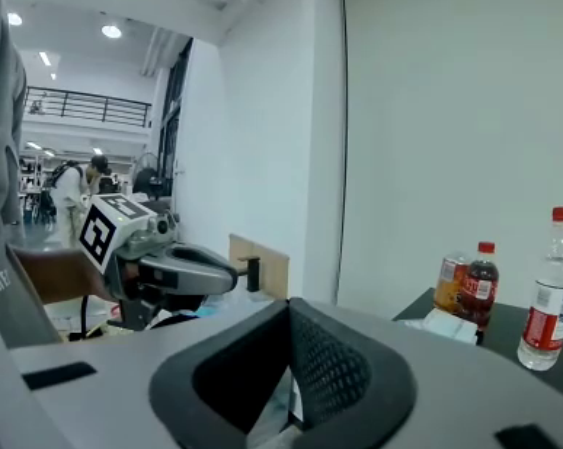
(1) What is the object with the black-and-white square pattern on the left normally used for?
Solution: It is a marker that cameras use to track position and orientation.
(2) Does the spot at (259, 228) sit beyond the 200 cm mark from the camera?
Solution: no
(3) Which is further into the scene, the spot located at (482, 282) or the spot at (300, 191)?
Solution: the spot at (300, 191)
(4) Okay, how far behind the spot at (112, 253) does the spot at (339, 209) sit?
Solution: Roughly 82.4 cm farther from the camera.
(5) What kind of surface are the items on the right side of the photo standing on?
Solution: They are standing on a dark, flat tabletop.
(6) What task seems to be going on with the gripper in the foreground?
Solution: Possibly getting ready to pick something up
